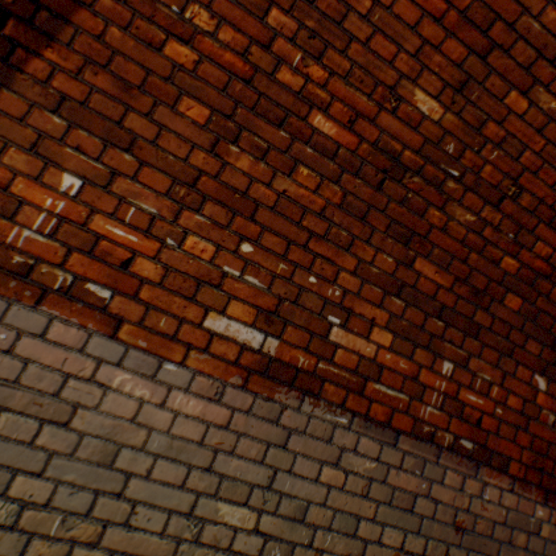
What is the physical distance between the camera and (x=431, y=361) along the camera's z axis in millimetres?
2451

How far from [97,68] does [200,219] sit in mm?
779

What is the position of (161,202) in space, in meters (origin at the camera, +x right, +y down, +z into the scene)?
(-0.52, -0.35, 1.94)

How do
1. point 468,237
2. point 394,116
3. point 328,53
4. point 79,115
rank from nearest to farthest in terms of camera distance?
1. point 79,115
2. point 328,53
3. point 394,116
4. point 468,237

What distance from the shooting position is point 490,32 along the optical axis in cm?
190

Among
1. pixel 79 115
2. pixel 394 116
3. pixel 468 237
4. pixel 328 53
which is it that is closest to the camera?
pixel 79 115

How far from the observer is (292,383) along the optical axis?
7.09 feet

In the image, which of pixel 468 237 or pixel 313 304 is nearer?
pixel 313 304

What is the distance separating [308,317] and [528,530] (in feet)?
6.61

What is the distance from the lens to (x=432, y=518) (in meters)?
2.43

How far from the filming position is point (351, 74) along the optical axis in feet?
6.51

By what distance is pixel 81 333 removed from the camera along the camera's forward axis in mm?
1843

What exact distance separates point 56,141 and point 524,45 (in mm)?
2250

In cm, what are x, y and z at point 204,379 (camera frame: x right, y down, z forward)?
(-33, 45, 201)

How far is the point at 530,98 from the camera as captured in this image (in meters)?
2.08

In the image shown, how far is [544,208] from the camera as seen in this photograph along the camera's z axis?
2417 mm

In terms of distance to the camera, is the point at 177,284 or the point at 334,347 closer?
the point at 177,284

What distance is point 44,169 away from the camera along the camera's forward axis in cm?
179

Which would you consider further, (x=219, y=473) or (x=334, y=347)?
(x=334, y=347)

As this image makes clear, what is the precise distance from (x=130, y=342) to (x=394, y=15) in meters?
1.93

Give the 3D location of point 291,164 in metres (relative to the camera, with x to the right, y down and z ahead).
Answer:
(0.07, -0.58, 2.08)

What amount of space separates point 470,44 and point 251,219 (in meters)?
1.40

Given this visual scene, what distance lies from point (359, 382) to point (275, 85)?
62.3 inches
